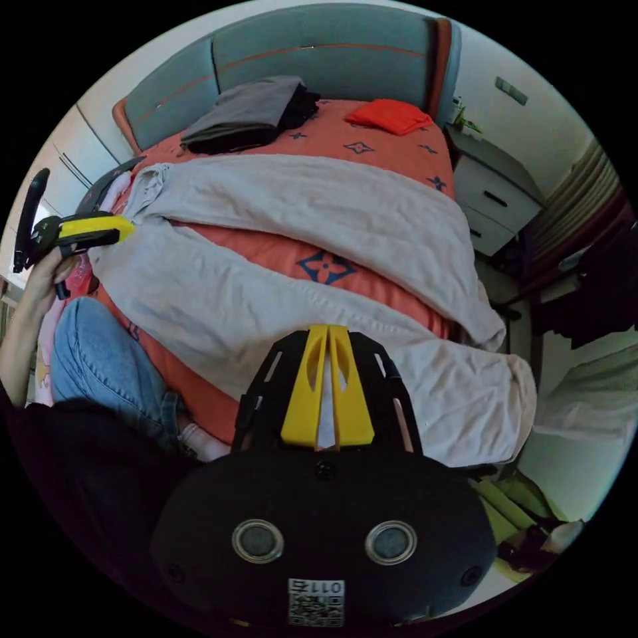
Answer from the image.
Let me know the depth of the surface at [452, 205].
Answer:
36.2 centimeters.
Quick one: the surface at [442, 279] or the surface at [274, 191], which is farther out from the camera?
Answer:
The surface at [274, 191].
Quick one: depth of the surface at [191, 258]?
Answer:
35.7 centimeters.
Guess how far the surface at [393, 460] is from the lens.
Answer:
4.6 centimeters.
What's the camera depth reading for the surface at [389, 223]?
Answer:
32.1 centimeters.
What is the Euclidean distance between the surface at [191, 258] and the surface at [393, 460]?
Answer:
49.2 centimeters.
What's the distance to the surface at [365, 193] from the camera position?
Answer:
34.4 centimeters.
